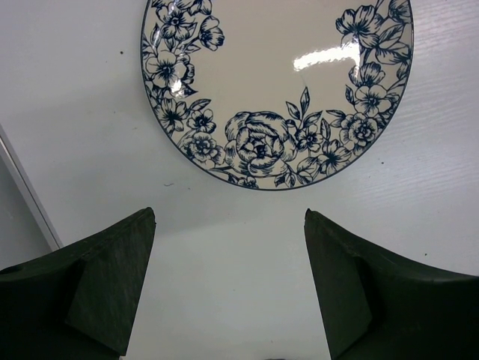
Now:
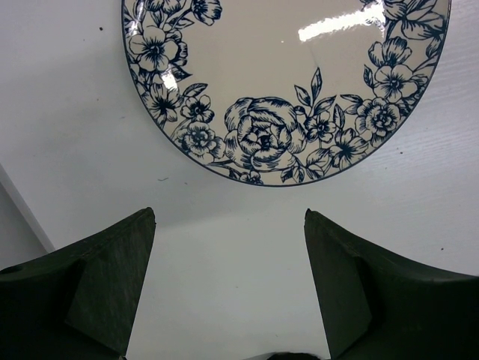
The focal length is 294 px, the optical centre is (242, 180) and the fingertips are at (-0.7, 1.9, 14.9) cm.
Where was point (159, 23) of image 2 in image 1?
[171, 48]
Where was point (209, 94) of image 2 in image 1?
[211, 108]
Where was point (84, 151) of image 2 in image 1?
[99, 158]
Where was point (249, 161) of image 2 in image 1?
[246, 168]
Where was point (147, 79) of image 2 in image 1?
[159, 94]
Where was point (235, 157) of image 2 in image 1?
[234, 163]
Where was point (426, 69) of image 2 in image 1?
[398, 88]
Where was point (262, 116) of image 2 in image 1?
[258, 128]
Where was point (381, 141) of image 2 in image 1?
[362, 150]
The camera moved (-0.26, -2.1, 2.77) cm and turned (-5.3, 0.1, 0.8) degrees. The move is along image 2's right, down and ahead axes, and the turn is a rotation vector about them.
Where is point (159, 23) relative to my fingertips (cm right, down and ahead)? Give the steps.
Same point in image 1: (171, 48)
Lens distortion: small
With the camera's turn undone = (171, 48) rotated by (5.3, -0.1, -0.8) degrees = (165, 15)
Parallax in y = 15 - 23 = -8 px, too small to triangulate
Depth by eye: about 20.6 cm
Right of the camera = (x - centre x) * depth / focal length = (159 - 242) * 20.6 / 294 = -5.8 cm
Down from the camera = (y - centre y) * depth / focal length = (23 - 180) * 20.6 / 294 = -11.0 cm
From the fingertips = (right, down, depth) - fingertips = (-5.8, -11.0, 20.6) - (-0.7, 1.9, 14.9) = (-5.1, -12.9, 5.7) cm
Between the fingers? no
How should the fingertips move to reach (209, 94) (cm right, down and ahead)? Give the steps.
Same point in image 1: (211, 108)
Lens distortion: small
With the camera's turn undone = (211, 108) rotated by (5.3, -0.1, -0.8) degrees = (208, 79)
Parallax in y = 79 - 94 = -15 px
Pixels from centre = 79 - 180 = -101 px
Depth = (focal length * move down - pixels from centre * move ahead) / parallax = (294 * (-2.1) - (-101) * 2.77) / (-15) = (-617.4 - (-279.77)) / (-15) = -337.63 / (-15) = 22.5 cm
Right of the camera = (x - centre x) * depth / focal length = (209 - 242) * 22.5 / 294 = -2.5 cm
Down from the camera = (y - centre y) * depth / focal length = (94 - 180) * 22.5 / 294 = -6.6 cm
From the fingertips = (right, down, depth) - fingertips = (-2.5, -6.6, 22.5) - (-0.7, 1.9, 14.9) = (-1.8, -8.5, 7.6) cm
Between the fingers? no
